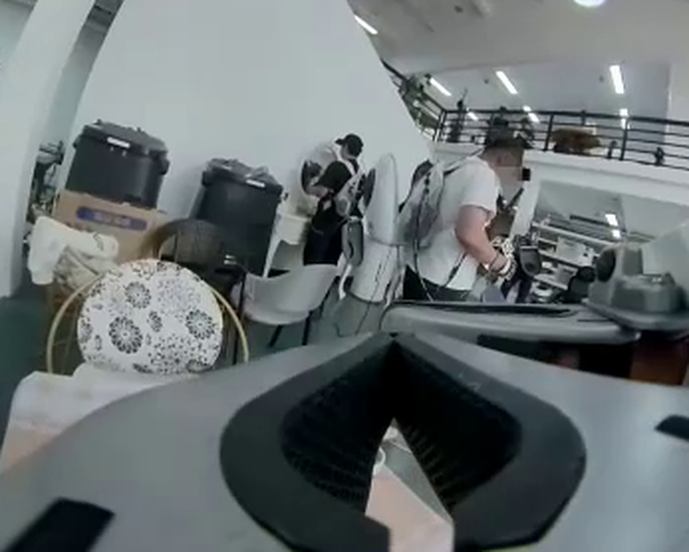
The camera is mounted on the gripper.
- range to the spot at [201, 245] (metres): 1.77
- depth of the spot at [261, 50] (metres): 2.18
- the spot at [578, 298] distance from viewpoint (metres): 2.74
- viewer distance to the spot at [616, 0] (metres): 2.56
- the spot at [578, 298] → the spot at [201, 245] length (metres): 3.52
- the spot at [128, 145] depth value (metres): 1.45
- deeper of the spot at [124, 136] and the spot at [417, 92]: spot at [417, 92]
